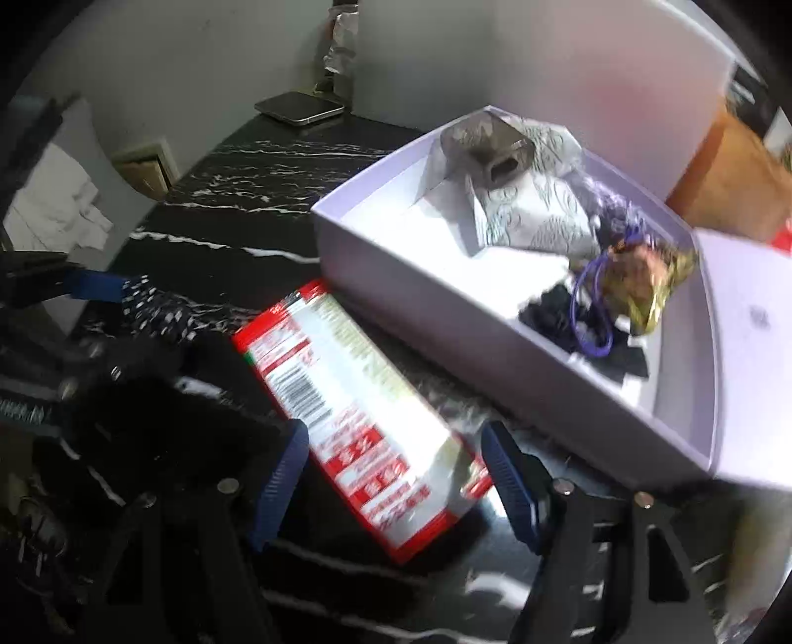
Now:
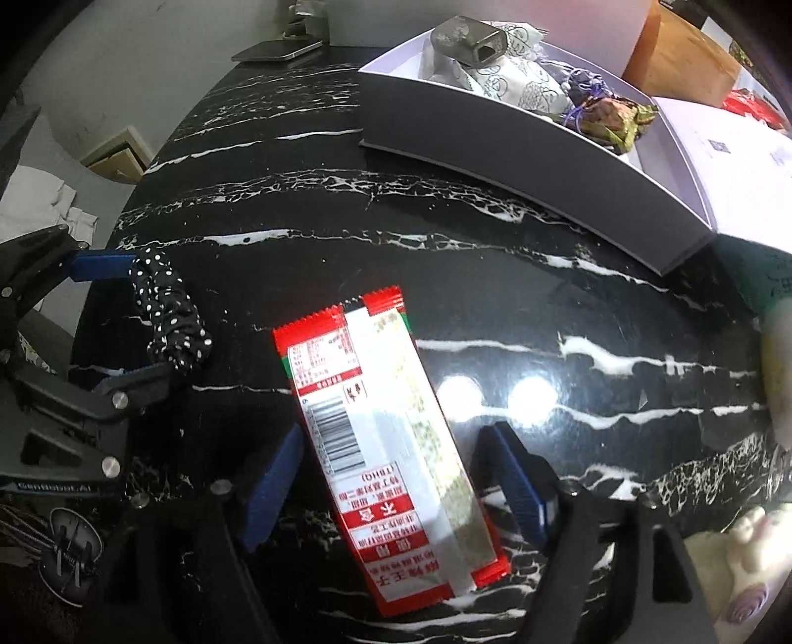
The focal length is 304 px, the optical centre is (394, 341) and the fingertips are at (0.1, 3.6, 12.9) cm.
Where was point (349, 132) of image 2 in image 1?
[314, 262]
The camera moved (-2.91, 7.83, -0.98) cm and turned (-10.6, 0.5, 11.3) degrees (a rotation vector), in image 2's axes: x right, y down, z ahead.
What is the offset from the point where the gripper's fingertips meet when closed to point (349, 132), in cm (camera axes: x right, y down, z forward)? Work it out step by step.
In image 1: (314, 262)
Lens distortion: too large to triangulate
Depth by eye ≈ 17.7 cm
Right of the camera ≈ -3.2 cm
Down from the camera ≈ -14.9 cm
From the fingertips = (right, down, depth) - fingertips = (-3.2, -14.9, 17.7) - (0.1, 3.6, 12.9) = (-3.3, -18.5, 4.8) cm
Would the fingertips close on that exact spot? no
